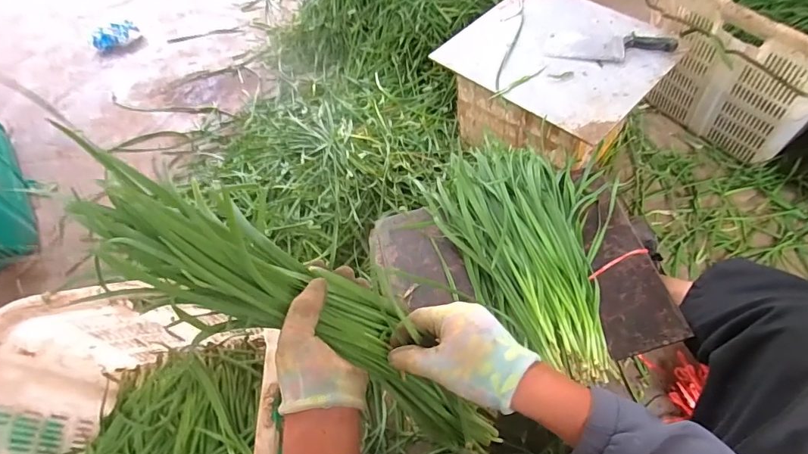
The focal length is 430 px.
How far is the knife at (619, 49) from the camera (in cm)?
93.8
